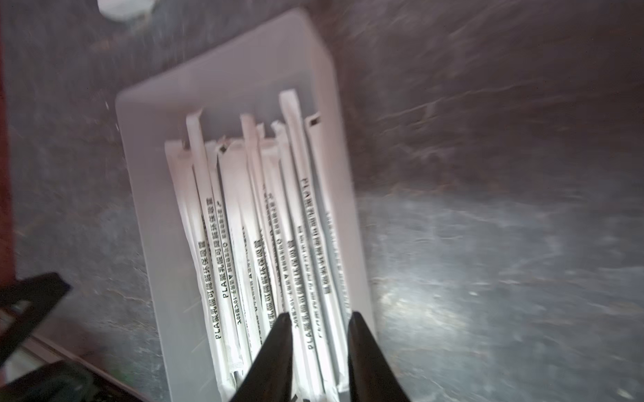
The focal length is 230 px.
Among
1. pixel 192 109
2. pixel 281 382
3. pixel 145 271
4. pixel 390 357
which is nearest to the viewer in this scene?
pixel 281 382

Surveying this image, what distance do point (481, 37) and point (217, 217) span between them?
0.248 meters

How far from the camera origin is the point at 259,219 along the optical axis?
0.206 m

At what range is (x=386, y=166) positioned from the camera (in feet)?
0.590

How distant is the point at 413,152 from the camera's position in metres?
0.173

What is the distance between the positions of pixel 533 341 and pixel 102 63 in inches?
19.22

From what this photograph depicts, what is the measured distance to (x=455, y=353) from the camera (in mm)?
179

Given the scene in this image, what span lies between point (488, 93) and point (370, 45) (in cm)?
8.8

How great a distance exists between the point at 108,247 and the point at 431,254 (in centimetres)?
38.6

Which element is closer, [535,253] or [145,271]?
[535,253]

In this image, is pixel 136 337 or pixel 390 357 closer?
pixel 390 357

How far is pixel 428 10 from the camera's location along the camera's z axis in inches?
6.29

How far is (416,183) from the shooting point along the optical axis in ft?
0.572

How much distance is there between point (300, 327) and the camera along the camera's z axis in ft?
0.680

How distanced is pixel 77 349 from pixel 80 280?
0.109m

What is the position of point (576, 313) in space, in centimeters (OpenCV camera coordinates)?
(16.2, 6.7, 15.3)

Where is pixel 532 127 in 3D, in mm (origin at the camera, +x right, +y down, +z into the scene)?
(134, -44, 149)

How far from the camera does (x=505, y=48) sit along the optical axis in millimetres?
149

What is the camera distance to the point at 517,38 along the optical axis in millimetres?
147

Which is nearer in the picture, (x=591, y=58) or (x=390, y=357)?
(x=591, y=58)

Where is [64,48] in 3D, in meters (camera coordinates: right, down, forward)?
(-0.337, -0.186, 0.293)

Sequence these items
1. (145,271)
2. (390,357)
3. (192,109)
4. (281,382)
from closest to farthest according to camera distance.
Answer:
1. (281,382)
2. (390,357)
3. (192,109)
4. (145,271)

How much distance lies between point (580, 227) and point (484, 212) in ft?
0.169
